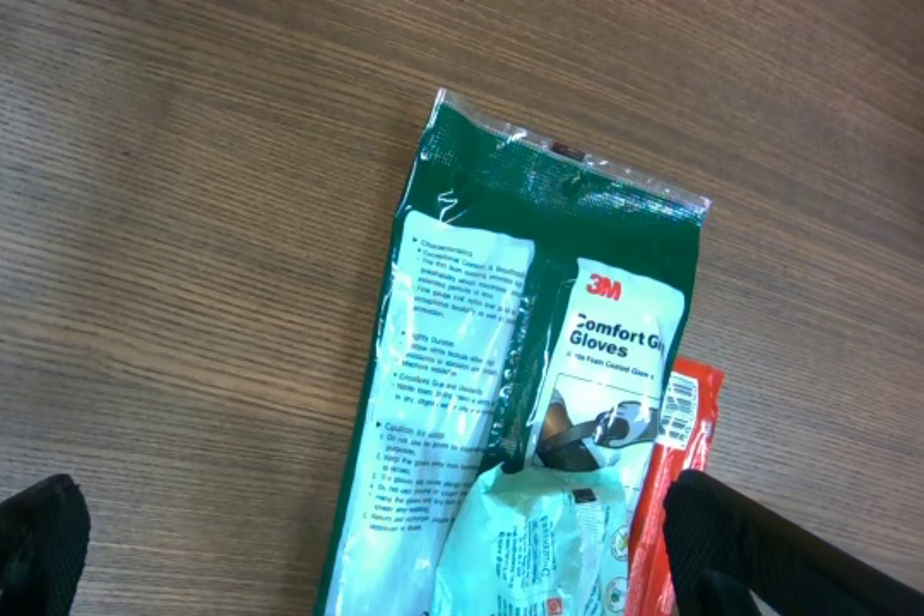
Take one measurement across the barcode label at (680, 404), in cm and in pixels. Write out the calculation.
Physical span ≈ 3.1 cm
Endpoints: (672, 447), (686, 377)
Span in pixels = √((686 - 672)² + (447 - 377)²) = 71 px
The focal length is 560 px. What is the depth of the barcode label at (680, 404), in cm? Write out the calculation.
Depth = focal length × physical span / span in pixels = 560 × 3.1 / 71 = 24.5 cm
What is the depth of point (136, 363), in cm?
18.9
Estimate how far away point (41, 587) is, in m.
0.078
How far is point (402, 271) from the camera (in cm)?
20.0
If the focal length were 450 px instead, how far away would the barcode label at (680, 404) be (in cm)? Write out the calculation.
Depth = focal length × physical span / span in pixels = 450 × 3.1 / 71 = 19.6 cm
